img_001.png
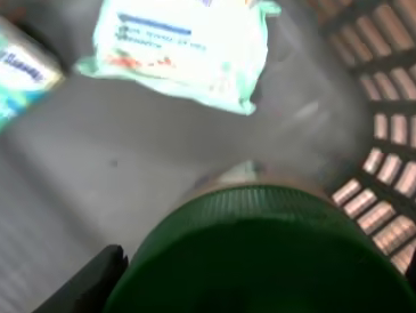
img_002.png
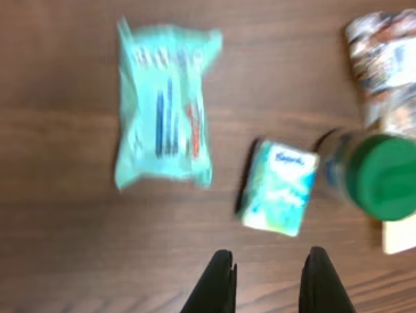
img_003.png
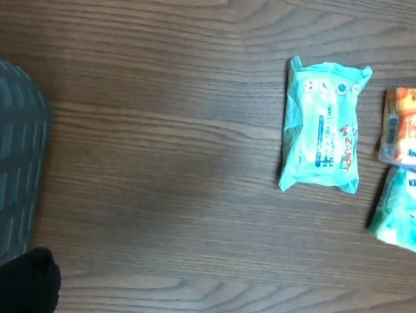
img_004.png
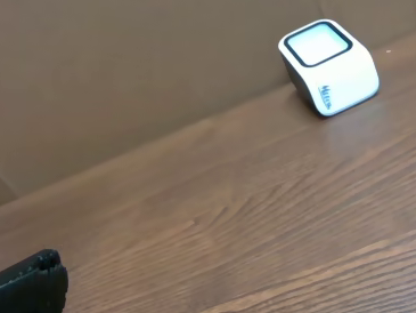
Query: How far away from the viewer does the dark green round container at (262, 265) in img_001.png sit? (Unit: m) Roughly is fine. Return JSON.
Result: {"value_m": 0.07}
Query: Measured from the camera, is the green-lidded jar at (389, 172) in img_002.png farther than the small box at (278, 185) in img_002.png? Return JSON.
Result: {"value": false}
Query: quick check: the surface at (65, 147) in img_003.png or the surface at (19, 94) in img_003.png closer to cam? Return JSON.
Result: {"value": "surface at (19, 94) in img_003.png"}
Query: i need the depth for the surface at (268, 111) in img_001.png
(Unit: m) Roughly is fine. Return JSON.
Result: {"value_m": 0.27}
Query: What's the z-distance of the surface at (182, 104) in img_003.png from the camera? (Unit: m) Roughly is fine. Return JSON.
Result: {"value_m": 0.37}
